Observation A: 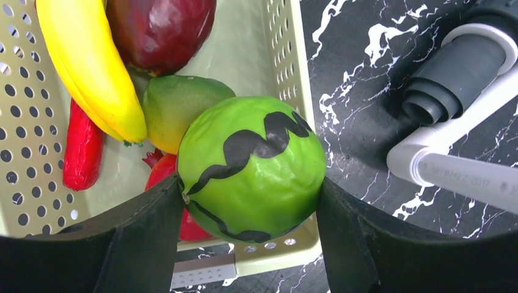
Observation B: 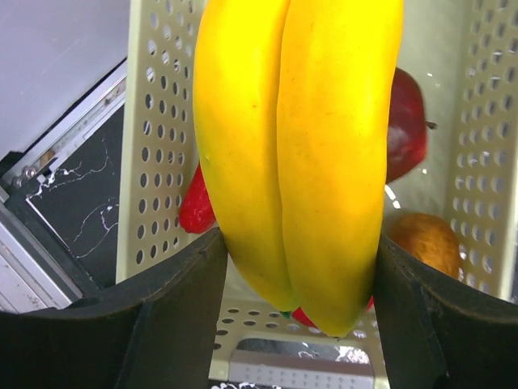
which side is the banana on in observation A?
left
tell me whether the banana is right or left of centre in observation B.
right
